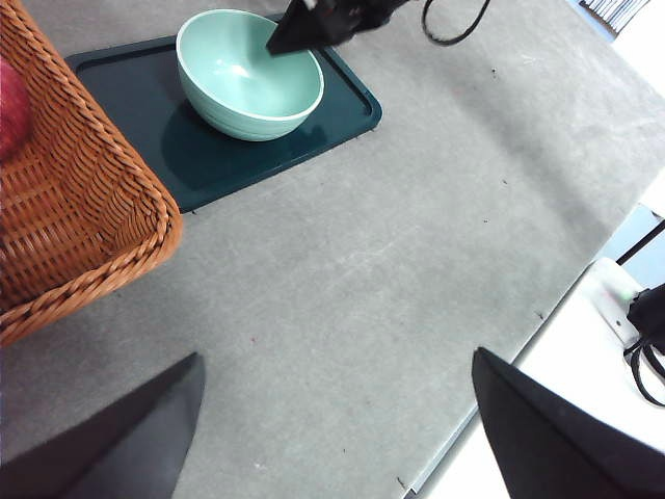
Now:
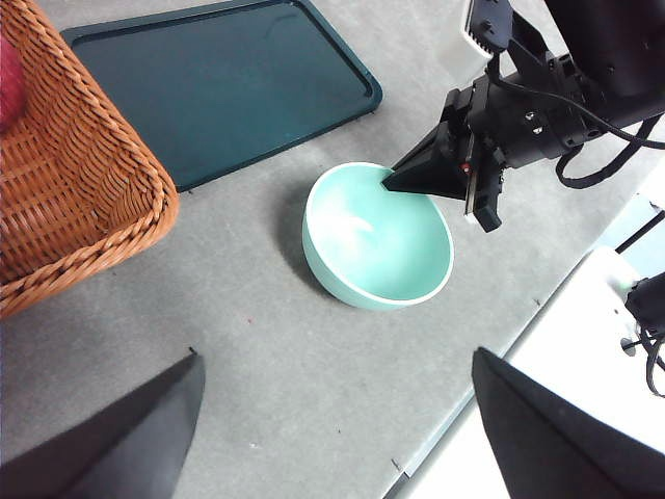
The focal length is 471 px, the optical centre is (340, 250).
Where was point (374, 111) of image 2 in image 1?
[374, 129]
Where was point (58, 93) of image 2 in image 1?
[63, 118]
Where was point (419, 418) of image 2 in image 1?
[424, 435]
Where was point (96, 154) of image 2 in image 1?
[100, 178]
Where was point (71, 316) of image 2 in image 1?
[76, 338]
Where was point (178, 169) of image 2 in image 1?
[181, 191]
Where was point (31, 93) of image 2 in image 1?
[37, 118]
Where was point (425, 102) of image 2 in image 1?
[425, 119]
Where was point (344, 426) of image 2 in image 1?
[349, 445]
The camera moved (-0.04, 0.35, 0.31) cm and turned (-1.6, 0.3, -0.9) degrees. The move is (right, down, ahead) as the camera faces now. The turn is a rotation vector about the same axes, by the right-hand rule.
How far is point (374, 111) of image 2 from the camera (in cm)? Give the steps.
In image 1: (374, 129)
Lens distortion: small
With the camera's turn undone = (374, 129) rotated by (1.6, -0.3, 0.9) degrees = (374, 115)
Shift in y = 115 − 111 = 4 px, too small to triangulate
Depth ≈ 48.5 cm
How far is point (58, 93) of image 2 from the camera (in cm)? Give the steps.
In image 1: (63, 118)
Lens distortion: small
With the camera's turn undone = (63, 118) rotated by (1.6, -0.3, 0.9) degrees = (60, 99)
Shift in y = 99 − 93 = 6 px, too small to triangulate
Depth ≈ 30.0 cm
